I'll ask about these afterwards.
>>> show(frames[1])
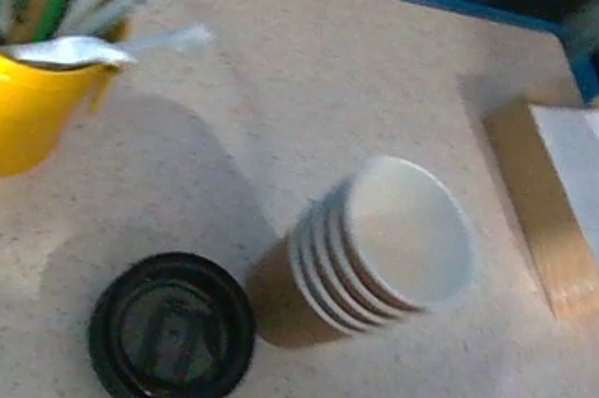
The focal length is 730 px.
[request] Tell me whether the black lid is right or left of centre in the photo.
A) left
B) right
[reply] A
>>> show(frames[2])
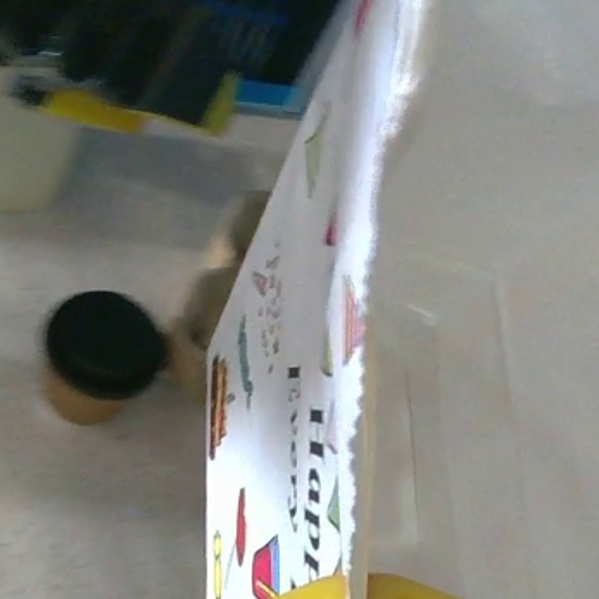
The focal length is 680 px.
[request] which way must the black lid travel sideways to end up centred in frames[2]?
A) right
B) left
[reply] A
